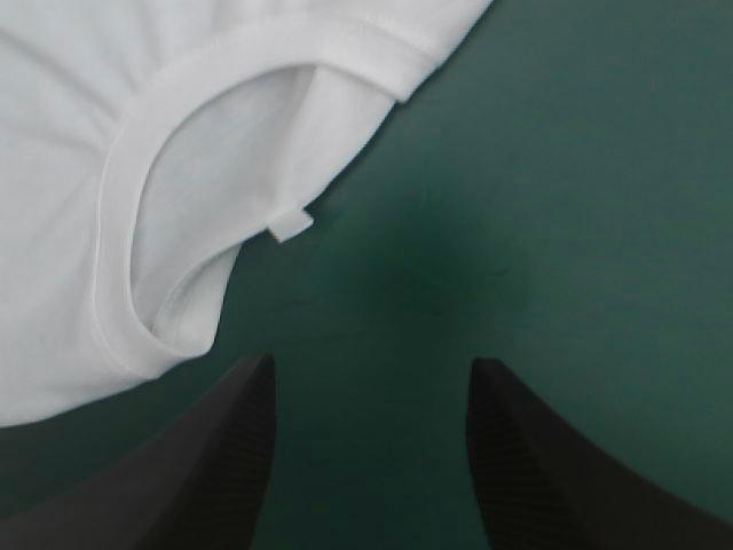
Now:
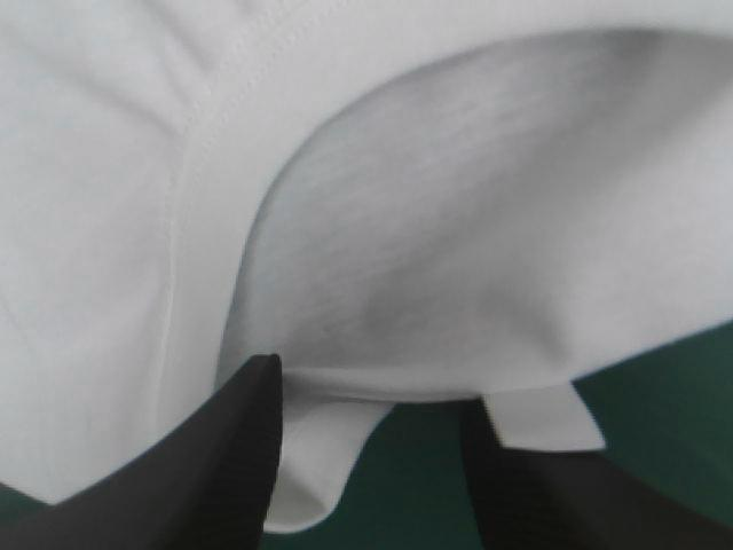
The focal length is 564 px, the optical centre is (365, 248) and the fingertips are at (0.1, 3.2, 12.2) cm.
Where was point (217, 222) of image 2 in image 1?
[121, 192]
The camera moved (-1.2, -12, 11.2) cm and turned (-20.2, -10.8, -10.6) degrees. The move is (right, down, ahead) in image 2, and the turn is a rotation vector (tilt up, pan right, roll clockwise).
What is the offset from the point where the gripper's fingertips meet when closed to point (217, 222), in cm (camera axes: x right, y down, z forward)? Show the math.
Same point in image 1: (121, 192)
Lens distortion: small
Corrected for the turn = (121, 192) rotated by (20.2, 10.8, 10.6) degrees = (253, -53)
Parallax in y = -53 − 222 = -275 px
Pixels from centre = -53 − 248 = -301 px
Depth = (focal length × move down − pixels from centre × move ahead) / parallax = (564 × (-12) − (-301) × 11.2) / (-275) = (-6768 − (-3371.2)) / (-275) = -3396.8 / (-275) = 12.4 cm
Right of the camera = (x − centre x) × depth / focal length = (217 − 365) × 12.4 / 564 = -3.3 cm
Down from the camera = (y − centre y) × depth / focal length = (222 − 248) × 12.4 / 564 = -0.6 cm
Offset = (right, down, depth) − fingertips = (-3.3, -0.6, 12.4) − (0.1, 3.2, 12.2) = (-3.4, -3.8, 0.2) cm
Between the fingers? no
